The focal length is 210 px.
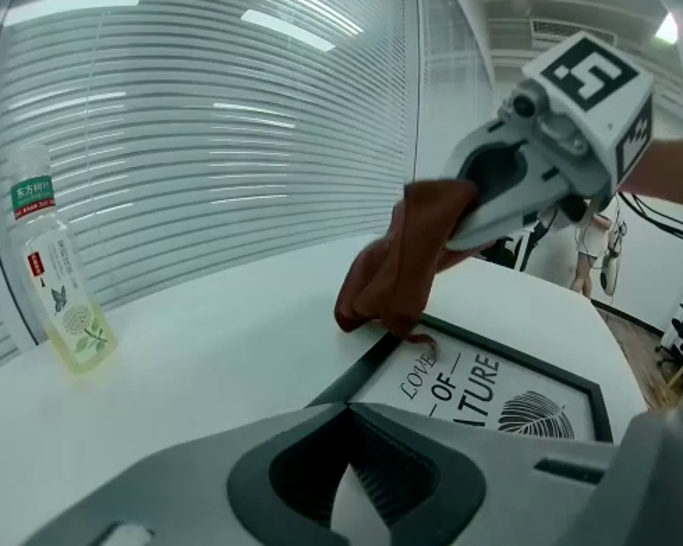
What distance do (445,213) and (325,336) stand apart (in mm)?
148

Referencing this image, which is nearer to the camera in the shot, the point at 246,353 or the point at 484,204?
the point at 484,204

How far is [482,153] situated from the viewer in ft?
0.505

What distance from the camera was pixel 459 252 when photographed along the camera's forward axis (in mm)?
171

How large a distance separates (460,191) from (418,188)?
0.033 metres

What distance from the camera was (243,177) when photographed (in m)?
0.373

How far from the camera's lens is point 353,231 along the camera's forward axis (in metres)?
0.656

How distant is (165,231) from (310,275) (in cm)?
25.4

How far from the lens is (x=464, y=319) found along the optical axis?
218 mm

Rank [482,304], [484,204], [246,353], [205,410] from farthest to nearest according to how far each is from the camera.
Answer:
[482,304]
[246,353]
[484,204]
[205,410]

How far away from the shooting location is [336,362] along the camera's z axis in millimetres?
157

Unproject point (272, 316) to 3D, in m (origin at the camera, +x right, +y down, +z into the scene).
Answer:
(-0.076, 0.047, 0.222)

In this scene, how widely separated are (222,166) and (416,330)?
1.332 ft

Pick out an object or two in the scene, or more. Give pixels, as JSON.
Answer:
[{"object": "cloth", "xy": [396, 266]}]

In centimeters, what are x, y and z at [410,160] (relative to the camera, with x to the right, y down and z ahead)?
(26.8, -45.6, 78.4)

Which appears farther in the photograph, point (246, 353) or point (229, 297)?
point (229, 297)

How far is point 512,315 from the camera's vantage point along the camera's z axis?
227 millimetres

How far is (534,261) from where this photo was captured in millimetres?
2060
